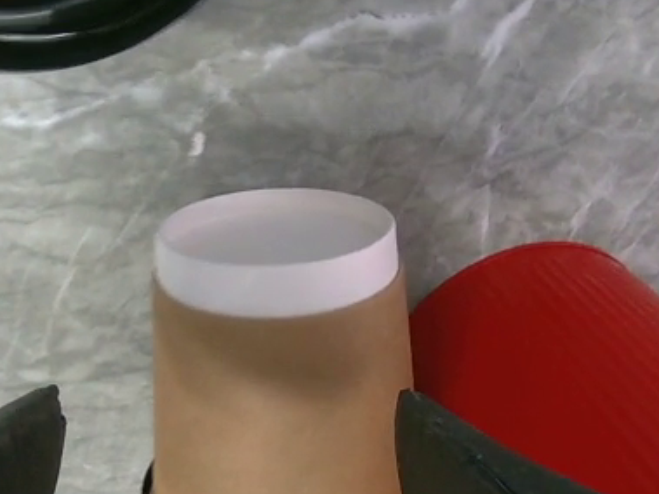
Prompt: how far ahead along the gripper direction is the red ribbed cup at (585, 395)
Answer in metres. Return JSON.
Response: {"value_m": 0.016}

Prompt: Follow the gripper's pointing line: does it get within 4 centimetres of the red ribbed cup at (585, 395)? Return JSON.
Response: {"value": false}

